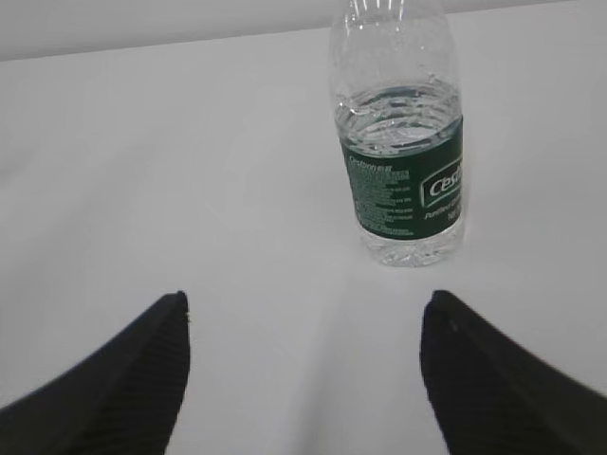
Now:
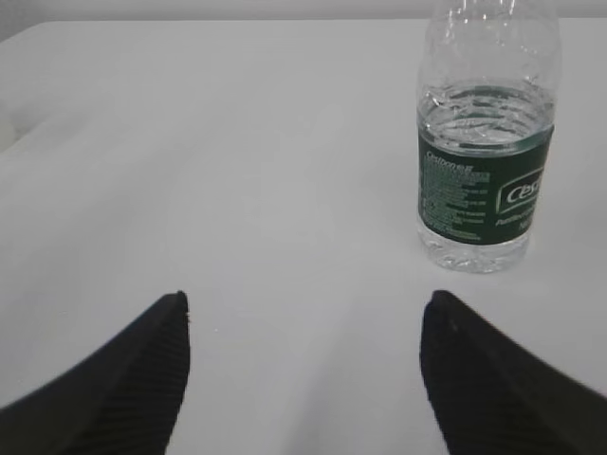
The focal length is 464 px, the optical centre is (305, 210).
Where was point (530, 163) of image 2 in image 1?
[446, 156]
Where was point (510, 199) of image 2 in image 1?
[433, 192]
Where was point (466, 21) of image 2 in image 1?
[361, 27]
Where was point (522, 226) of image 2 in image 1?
[450, 216]
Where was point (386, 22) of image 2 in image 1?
[317, 32]
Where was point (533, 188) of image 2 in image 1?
[453, 179]
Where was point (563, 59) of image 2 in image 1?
[485, 50]
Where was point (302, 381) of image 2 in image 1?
[257, 400]
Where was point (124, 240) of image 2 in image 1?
[70, 282]
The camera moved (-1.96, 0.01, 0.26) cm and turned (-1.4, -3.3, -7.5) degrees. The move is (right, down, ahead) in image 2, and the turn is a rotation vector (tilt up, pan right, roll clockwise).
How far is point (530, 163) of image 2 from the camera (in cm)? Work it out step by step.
Match in image 1: (446, 156)
Lens distortion: small
With the camera's turn undone = (446, 156) rotated by (1.4, 3.3, 7.5) degrees = (483, 164)
Shift in x = 483 − 530 = -47 px
Pixels from centre = 483 − 305 = 178 px
Depth = (focal length × move right − pixels from centre × move ahead) / shift = (464 × (-1.96) − 178 × 0.26) / (-47) = (-909.44 − 46.28) / (-47) = -955.72 / (-47) = 20.3 cm
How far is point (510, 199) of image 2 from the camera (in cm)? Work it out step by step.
Match in image 1: (433, 192)
Lens distortion: small
With the camera's turn undone = (433, 192) rotated by (1.4, 3.3, 7.5) degrees = (464, 199)
Shift in x = 464 − 510 = -46 px
Pixels from centre = 464 − 305 = 159 px
Depth = (focal length × move right − pixels from centre × move ahead) / shift = (464 × (-1.96) − 159 × 0.26) / (-46) = (-909.44 − 41.34) / (-46) = -950.78 / (-46) = 20.7 cm
